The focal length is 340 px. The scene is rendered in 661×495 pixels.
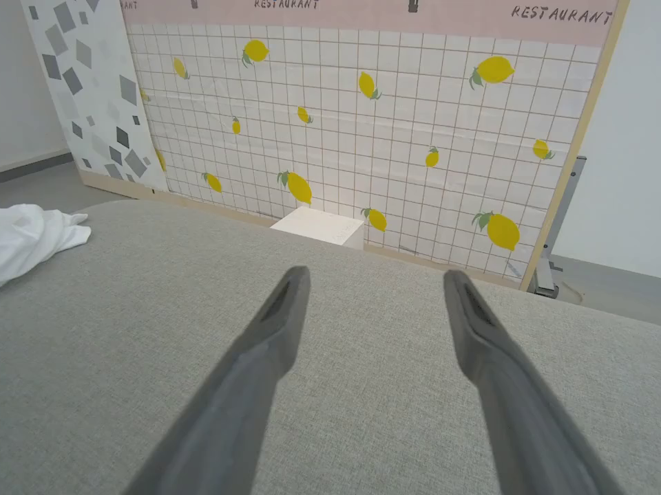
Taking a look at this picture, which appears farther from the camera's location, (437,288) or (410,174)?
(410,174)

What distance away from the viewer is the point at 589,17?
1.838 feet

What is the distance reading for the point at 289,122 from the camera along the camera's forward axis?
96.2 cm

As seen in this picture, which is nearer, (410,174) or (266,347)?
(266,347)

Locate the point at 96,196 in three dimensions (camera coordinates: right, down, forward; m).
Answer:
(-1.000, -0.220, 1.526)

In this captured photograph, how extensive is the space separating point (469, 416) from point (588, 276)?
98.0cm

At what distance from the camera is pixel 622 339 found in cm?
30.3

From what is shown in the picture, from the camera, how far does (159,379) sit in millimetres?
269

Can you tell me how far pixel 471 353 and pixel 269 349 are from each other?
49 mm

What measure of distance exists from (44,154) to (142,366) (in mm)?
2084

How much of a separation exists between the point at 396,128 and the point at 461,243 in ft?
1.144

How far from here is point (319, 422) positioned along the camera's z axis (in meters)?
0.234

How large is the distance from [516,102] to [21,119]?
2127mm

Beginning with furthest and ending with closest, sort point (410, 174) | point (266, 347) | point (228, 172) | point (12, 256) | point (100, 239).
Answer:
point (228, 172) > point (410, 174) > point (100, 239) > point (12, 256) > point (266, 347)

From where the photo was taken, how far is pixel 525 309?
342 mm

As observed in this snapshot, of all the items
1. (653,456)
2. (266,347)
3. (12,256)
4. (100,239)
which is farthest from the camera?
(100,239)

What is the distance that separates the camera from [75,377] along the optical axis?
0.897 feet

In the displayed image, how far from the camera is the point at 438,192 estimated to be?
0.854m

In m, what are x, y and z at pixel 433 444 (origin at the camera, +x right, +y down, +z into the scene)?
(0.068, 0.131, 0.218)

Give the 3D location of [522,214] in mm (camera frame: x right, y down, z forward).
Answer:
(461, -80, 775)

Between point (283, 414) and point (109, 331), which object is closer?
point (283, 414)

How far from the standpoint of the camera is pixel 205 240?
46.5cm

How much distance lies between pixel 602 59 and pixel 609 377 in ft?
2.075
